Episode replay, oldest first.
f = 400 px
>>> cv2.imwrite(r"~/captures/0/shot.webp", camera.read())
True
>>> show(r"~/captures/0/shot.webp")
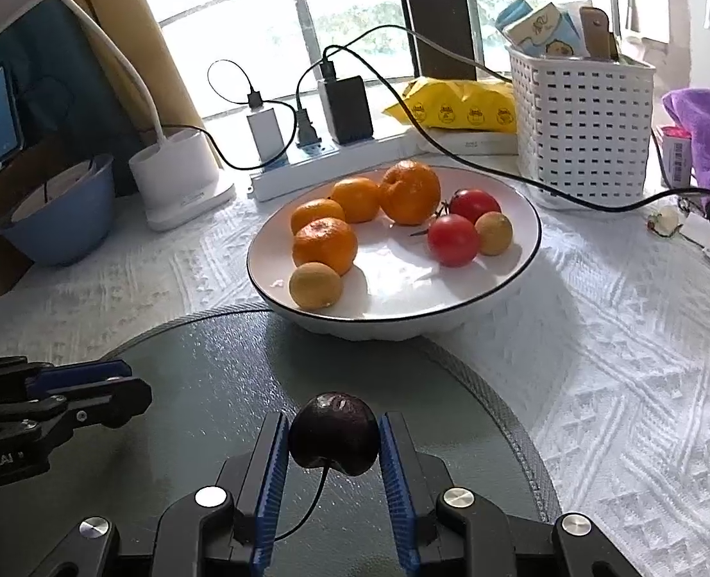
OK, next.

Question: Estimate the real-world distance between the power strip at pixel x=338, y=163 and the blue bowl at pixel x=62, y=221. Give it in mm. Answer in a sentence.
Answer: Taking depth into account, the power strip at pixel x=338, y=163 and the blue bowl at pixel x=62, y=221 are 288 mm apart.

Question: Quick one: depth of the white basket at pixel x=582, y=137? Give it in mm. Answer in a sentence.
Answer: The white basket at pixel x=582, y=137 appears at a camera distance of 228 mm.

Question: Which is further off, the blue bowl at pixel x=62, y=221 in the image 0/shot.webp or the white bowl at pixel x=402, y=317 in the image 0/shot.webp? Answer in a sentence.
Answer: Between the white bowl at pixel x=402, y=317 in the image 0/shot.webp and the blue bowl at pixel x=62, y=221 in the image 0/shot.webp, the one that lies farther from the camera is the blue bowl.

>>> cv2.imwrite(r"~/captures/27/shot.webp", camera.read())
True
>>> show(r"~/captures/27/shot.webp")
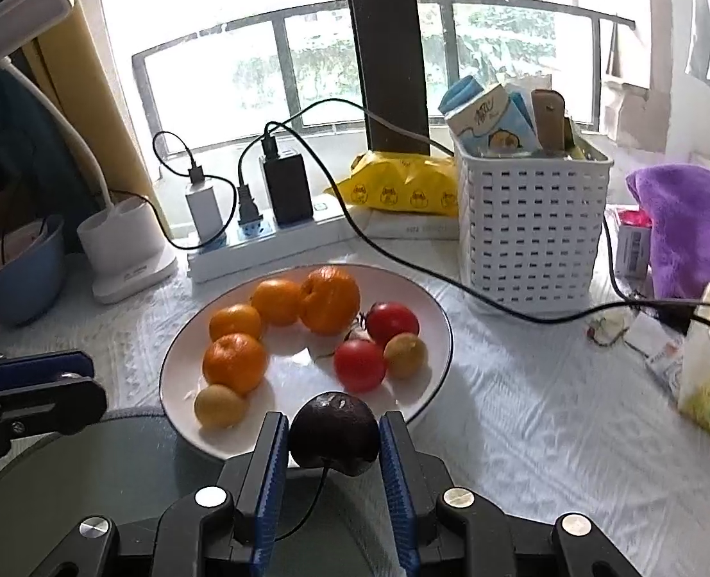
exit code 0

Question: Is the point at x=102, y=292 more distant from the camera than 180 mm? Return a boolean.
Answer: true

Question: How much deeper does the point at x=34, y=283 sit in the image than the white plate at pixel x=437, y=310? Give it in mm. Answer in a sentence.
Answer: Relative to the camera, the point at x=34, y=283 is deeper than the white plate at pixel x=437, y=310 by 78 mm.

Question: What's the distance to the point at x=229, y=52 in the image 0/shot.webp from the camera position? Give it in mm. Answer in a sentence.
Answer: The distance between the lens and the point at x=229, y=52 in the image 0/shot.webp is 1592 mm.

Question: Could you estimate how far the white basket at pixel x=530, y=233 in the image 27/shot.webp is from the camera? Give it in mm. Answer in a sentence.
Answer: Relative to the camera, the white basket at pixel x=530, y=233 in the image 27/shot.webp sits at a depth of 231 mm.

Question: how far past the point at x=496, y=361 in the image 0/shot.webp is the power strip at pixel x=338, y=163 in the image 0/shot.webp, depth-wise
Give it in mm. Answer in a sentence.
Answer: The front-to-back separation from the point at x=496, y=361 in the image 0/shot.webp back to the power strip at pixel x=338, y=163 in the image 0/shot.webp is 192 mm.

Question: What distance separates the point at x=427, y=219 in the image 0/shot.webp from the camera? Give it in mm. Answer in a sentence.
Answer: The camera's distance to the point at x=427, y=219 in the image 0/shot.webp comes out to 261 mm.

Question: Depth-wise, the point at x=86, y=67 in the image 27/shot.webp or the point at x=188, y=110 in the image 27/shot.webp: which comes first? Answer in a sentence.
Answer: From the camera's viewpoint, the closer of the point at x=86, y=67 in the image 27/shot.webp and the point at x=188, y=110 in the image 27/shot.webp is the point at x=86, y=67 in the image 27/shot.webp.

